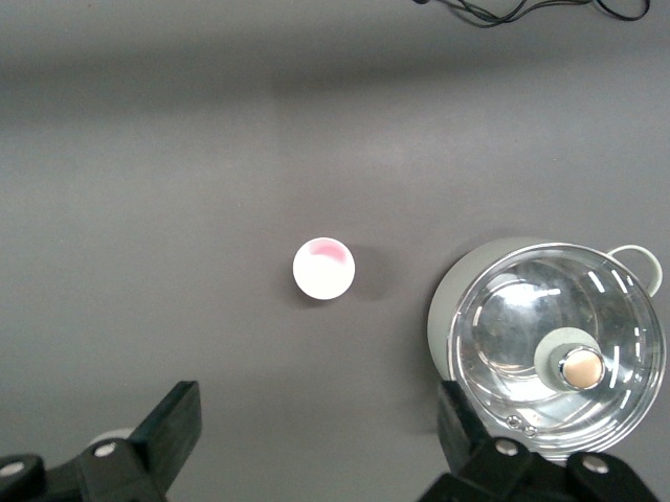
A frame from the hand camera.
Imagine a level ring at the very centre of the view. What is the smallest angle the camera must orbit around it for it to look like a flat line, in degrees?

about 86°

